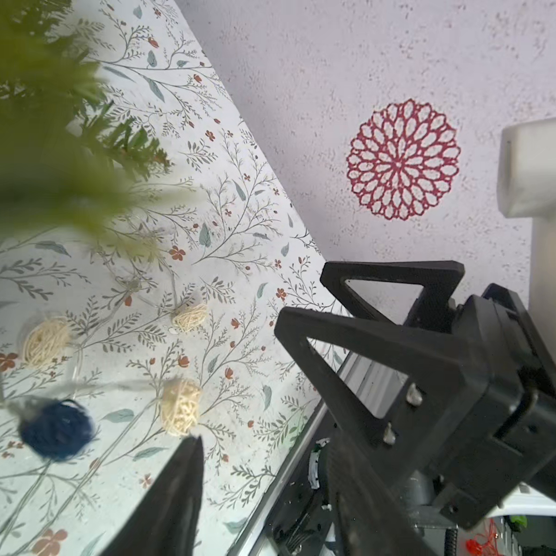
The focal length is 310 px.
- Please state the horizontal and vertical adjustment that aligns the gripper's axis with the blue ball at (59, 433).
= left by 16.3 cm; down by 11.9 cm
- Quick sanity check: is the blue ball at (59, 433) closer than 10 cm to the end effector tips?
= nope
